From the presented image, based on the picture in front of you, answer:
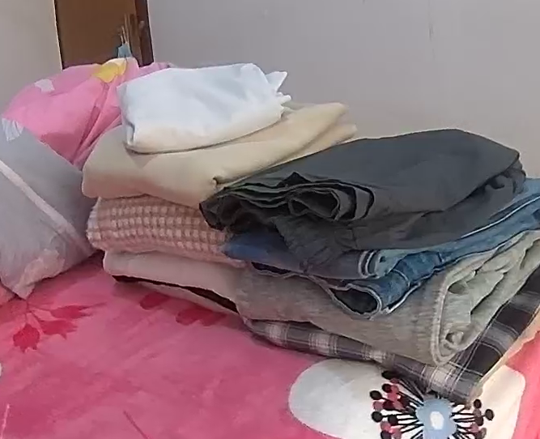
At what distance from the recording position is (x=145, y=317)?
68.8 centimetres

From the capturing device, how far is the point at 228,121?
2.033 ft

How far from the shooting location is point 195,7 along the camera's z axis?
1997 mm

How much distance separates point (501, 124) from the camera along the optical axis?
4.338 ft

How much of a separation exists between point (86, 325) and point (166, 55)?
165.1 cm

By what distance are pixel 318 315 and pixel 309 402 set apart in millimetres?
73

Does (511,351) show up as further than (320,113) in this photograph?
No

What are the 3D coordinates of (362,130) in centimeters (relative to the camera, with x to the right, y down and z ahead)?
(24.1, -23.9, 161.1)

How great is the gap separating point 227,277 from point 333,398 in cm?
18.4

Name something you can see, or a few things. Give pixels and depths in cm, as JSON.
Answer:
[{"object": "bed", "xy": [116, 383], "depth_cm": 55.3}]

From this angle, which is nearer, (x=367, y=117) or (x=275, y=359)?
(x=275, y=359)

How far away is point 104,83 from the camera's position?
0.914 meters

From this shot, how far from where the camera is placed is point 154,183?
1.955ft

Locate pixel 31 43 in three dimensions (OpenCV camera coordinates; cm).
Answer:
(-117.5, -86.6, 271.2)

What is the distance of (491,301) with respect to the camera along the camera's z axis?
18.68 inches

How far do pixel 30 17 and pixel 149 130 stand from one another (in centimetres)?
250.4

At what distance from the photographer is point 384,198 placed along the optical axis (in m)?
0.409

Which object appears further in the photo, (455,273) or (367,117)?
(367,117)
